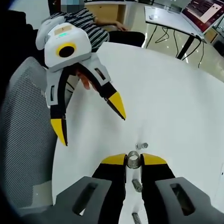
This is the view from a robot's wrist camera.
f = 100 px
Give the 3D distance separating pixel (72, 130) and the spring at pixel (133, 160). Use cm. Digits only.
19.3
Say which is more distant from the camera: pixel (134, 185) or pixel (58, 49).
pixel (134, 185)
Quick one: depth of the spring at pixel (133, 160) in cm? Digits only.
10.8
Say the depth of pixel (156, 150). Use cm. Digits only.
22.5
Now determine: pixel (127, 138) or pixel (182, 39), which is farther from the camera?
pixel (182, 39)
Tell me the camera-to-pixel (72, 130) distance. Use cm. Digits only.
25.2
